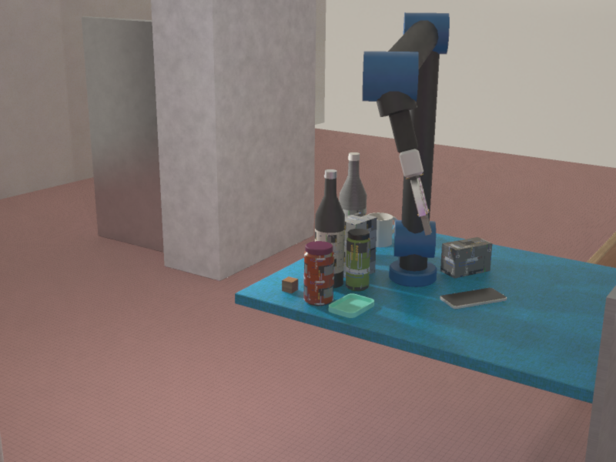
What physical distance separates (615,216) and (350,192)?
10.468ft

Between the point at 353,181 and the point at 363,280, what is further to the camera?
the point at 353,181

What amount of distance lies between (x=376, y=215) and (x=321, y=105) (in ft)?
17.397

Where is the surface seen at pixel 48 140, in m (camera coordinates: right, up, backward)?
(-1.700, 0.594, -5.370)

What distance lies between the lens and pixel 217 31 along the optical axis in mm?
3537

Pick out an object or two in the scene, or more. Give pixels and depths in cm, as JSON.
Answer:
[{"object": "bottle", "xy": [332, 225], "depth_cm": 204.7}]

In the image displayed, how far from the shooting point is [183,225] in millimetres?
3909

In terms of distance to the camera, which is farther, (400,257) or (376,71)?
(400,257)

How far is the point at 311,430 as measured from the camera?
264.5 centimetres

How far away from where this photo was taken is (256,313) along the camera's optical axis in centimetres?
352.1

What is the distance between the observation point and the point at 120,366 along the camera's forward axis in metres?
3.057

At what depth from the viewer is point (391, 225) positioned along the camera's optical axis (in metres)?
2.407

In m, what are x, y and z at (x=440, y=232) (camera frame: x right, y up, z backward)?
(0.743, -0.007, -4.606)

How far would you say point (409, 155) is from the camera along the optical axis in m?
1.555

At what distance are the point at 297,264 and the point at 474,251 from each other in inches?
18.98

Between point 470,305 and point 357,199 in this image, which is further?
point 357,199

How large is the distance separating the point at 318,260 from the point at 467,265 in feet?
1.513

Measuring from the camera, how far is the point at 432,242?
82.11 inches
